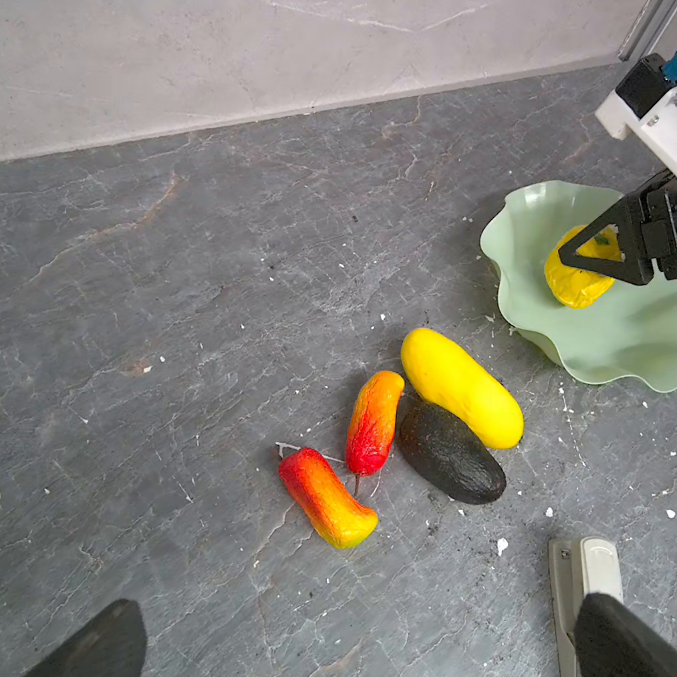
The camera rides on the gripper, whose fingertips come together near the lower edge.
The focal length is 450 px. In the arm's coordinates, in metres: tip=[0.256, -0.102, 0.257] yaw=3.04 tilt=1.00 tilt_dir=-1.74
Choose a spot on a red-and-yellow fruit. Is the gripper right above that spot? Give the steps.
Red-and-yellow fruit: pixel (369, 438)
Going straight down, the gripper lands at: (318, 650)
Offset right in the picture ≈ 0.032 m
Offset up in the picture ≈ 0.130 m
Picture right, in the arm's axes = (cos(yaw), sin(yaw)) = (cos(3.04), sin(3.04)) = (-0.995, 0.101)
Picture up, in the arm's axes = (-sin(yaw), cos(yaw)) = (-0.101, -0.995)
Move = offset right * picture right + offset up * picture up = 0.032 * (-0.995, 0.101) + 0.130 * (-0.101, -0.995) = (-0.045, -0.126) m
Goal = tip + move = (0.256, -0.102) + (-0.045, -0.126) = (0.211, -0.228) m
Distance to move = sqrt((-0.045)^2 + (-0.126)^2) = 0.134 m
Lined up (within 0.02 m)? 0.134 >= 0.02, so no
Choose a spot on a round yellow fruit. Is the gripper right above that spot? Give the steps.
Round yellow fruit: pixel (579, 285)
Going straight down, the gripper lands at: (318, 650)
Offset right in the picture ≈ 0.231 m
Offset up in the picture ≈ 0.278 m
Picture right, in the arm's axes = (cos(yaw), sin(yaw)) = (cos(3.04), sin(3.04)) = (-0.995, 0.101)
Picture up, in the arm's axes = (-sin(yaw), cos(yaw)) = (-0.101, -0.995)
Move = offset right * picture right + offset up * picture up = 0.231 * (-0.995, 0.101) + 0.278 * (-0.101, -0.995) = (-0.258, -0.253) m
Goal = tip + move = (0.256, -0.102) + (-0.258, -0.253) = (-0.002, -0.355) m
Distance to move = sqrt((-0.258)^2 + (-0.253)^2) = 0.361 m
Lined up (within 0.02 m)? 0.361 >= 0.02, so no
